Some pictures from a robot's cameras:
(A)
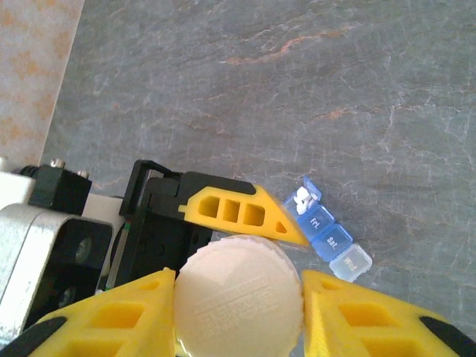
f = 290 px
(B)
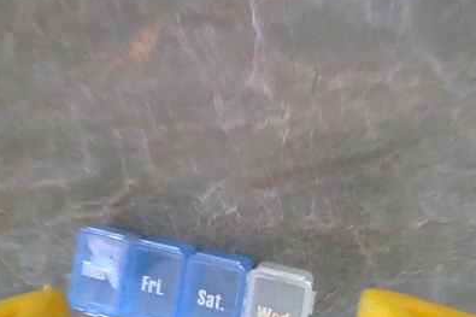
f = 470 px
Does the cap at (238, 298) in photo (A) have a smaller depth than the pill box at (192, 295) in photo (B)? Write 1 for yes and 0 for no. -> 1
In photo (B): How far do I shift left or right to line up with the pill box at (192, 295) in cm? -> left by 0.9
